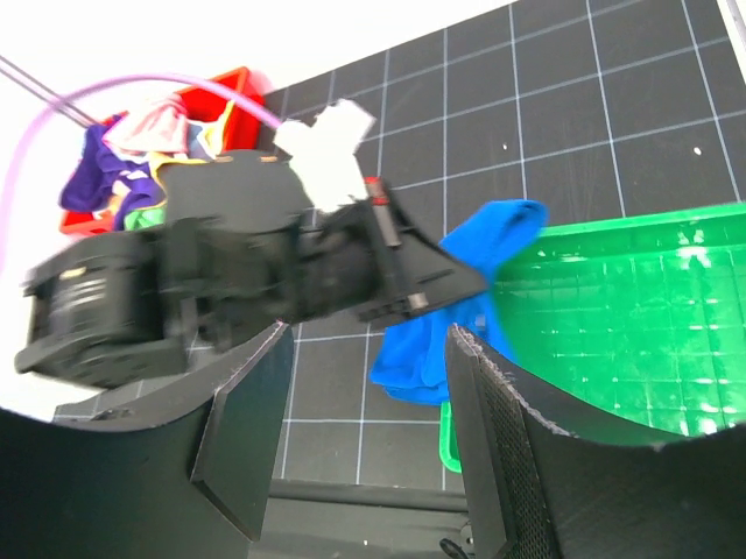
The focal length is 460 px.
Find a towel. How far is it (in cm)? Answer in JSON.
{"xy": [156, 127], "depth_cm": 77.8}
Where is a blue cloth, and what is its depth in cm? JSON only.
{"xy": [480, 232], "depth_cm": 36.0}
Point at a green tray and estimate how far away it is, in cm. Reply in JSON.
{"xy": [620, 309], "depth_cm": 46.7}
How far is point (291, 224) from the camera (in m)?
0.211
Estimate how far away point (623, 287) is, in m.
0.474
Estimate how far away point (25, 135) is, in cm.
89.0
